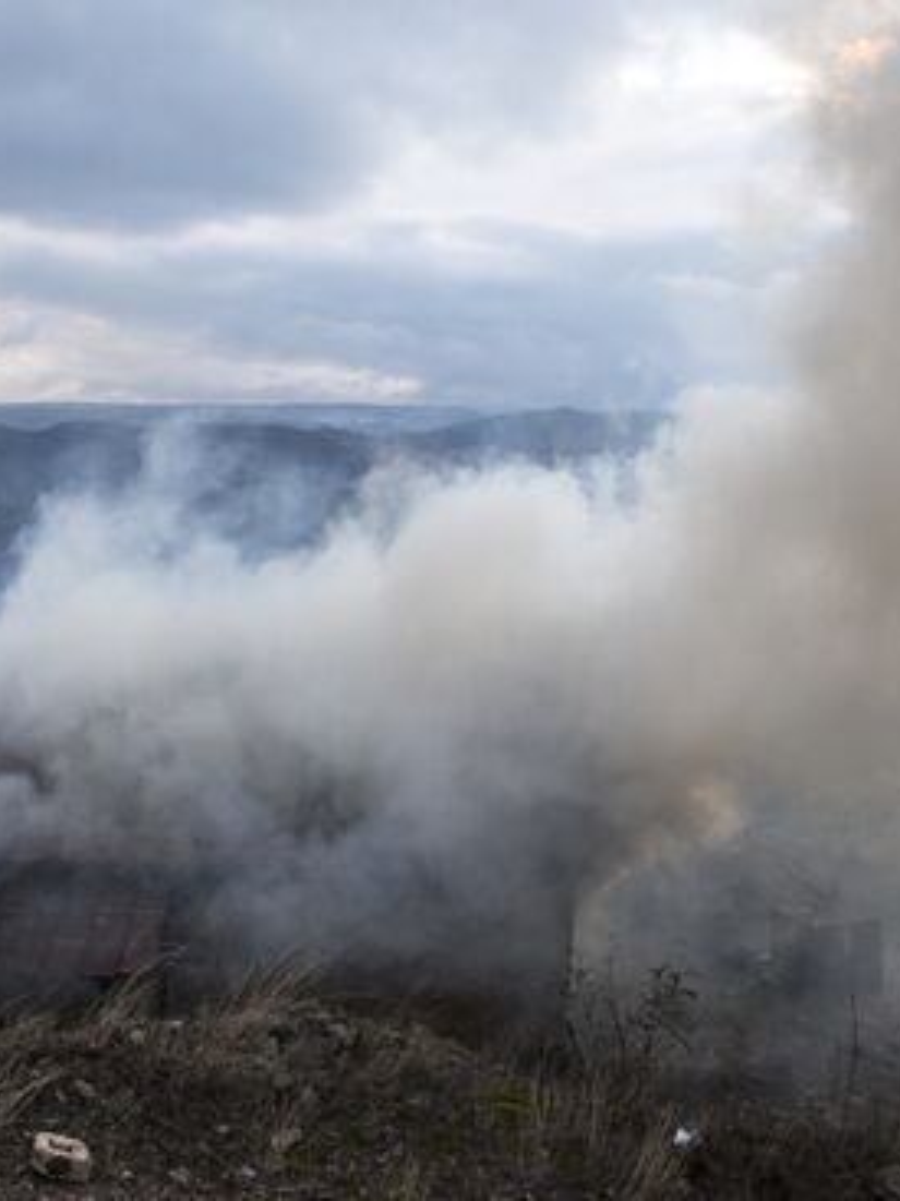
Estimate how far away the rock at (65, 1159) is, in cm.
516.8
